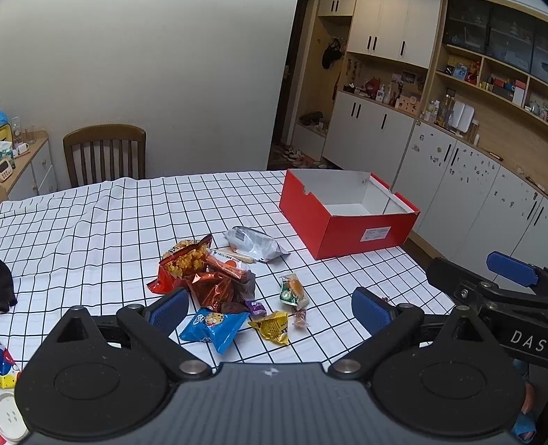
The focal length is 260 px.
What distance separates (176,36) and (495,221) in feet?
7.508

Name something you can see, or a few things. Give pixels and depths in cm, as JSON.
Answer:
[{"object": "wooden chair", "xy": [105, 153], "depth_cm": 108.1}, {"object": "silver bag", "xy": [254, 244], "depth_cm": 51.2}, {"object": "blue cookie pack", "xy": [214, 325], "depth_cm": 31.4}, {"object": "table", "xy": [99, 218], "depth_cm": 50.7}, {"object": "shiny red bag", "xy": [212, 290], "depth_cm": 36.7}, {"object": "green pack", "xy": [291, 291], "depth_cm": 40.5}]

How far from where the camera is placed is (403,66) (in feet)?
6.367

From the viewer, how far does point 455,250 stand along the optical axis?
1718mm

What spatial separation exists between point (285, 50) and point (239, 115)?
1.553ft

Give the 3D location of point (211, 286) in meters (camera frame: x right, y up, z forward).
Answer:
(-0.091, -0.094, 0.368)

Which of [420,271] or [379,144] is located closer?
[420,271]

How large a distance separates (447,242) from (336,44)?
2629 mm

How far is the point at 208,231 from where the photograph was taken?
1.790 ft

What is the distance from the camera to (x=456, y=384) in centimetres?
4.2

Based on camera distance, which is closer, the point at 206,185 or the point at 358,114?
the point at 206,185

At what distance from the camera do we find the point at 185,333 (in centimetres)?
32.7

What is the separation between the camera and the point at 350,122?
2.463m

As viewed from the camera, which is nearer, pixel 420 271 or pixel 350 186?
pixel 420 271

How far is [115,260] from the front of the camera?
0.422 metres

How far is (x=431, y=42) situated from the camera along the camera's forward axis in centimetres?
146.8

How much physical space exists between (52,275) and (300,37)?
3460 mm

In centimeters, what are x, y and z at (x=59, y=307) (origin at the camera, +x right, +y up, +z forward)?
(-34.9, -13.7, 30.1)
